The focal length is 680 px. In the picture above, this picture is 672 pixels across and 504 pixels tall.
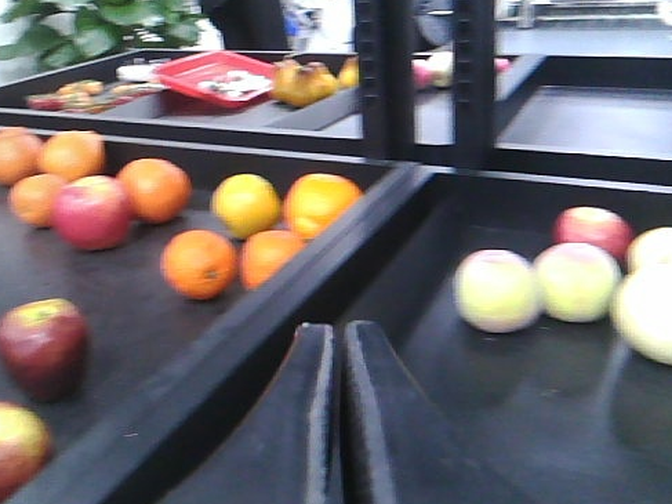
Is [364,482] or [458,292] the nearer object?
[364,482]

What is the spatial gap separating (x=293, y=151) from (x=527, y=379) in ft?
2.053

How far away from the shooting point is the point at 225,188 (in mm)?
864

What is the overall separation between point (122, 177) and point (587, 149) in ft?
2.051

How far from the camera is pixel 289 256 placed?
0.696m

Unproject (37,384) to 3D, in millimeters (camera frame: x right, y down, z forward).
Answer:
(-244, 108, 572)

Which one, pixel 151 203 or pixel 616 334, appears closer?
pixel 616 334

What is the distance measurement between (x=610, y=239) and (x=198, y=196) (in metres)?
0.604

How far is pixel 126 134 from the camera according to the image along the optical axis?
124.2 cm

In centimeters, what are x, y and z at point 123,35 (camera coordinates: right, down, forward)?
(-86.4, -88.1, 273.0)

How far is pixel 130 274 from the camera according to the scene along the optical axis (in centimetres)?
81.6

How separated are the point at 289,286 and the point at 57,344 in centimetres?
19.7

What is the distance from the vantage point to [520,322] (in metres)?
0.643

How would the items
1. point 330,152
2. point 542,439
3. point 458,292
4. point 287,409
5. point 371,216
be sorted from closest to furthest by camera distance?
point 287,409, point 542,439, point 458,292, point 371,216, point 330,152

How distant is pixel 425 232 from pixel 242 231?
0.230m

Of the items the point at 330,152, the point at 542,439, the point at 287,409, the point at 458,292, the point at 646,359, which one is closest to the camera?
the point at 287,409

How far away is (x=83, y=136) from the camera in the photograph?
1.092 meters

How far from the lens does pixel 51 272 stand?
831 millimetres

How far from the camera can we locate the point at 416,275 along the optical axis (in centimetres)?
75.7

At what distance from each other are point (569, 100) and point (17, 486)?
128.6 centimetres

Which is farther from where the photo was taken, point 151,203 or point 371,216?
point 151,203

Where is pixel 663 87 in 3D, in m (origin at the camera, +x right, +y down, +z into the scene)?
(0.704, -0.355, 1.462)

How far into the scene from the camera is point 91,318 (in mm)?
723
